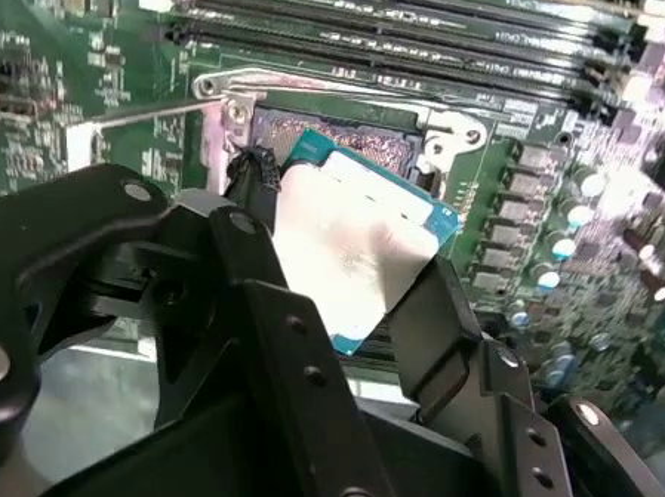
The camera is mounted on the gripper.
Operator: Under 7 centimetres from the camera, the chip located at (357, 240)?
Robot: no
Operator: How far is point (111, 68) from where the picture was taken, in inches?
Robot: approx. 7.9 inches
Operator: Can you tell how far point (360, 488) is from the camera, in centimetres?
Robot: approx. 6.6 centimetres
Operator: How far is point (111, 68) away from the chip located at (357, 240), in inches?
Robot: approx. 4.4 inches
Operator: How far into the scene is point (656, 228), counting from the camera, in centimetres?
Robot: approx. 22.7 centimetres
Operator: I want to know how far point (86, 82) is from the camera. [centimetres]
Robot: approx. 20.2 centimetres
